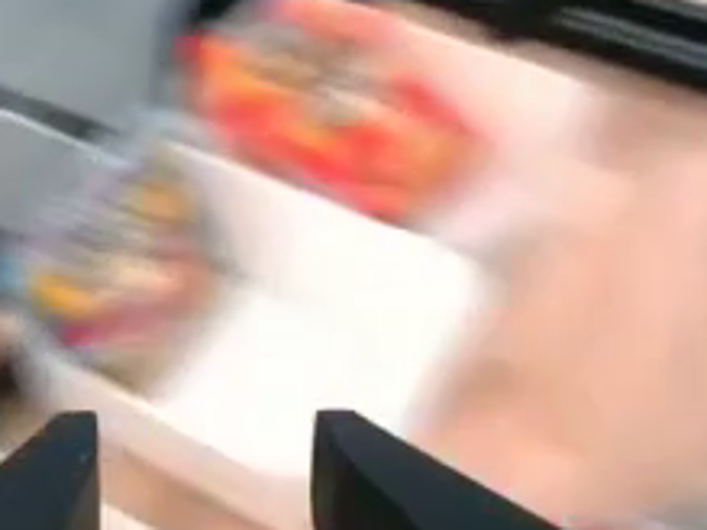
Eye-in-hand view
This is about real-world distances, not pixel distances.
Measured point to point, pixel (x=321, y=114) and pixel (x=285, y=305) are 11 cm apart.
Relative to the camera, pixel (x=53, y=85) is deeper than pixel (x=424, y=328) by 146 cm.
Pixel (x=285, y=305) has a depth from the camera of 59 cm.
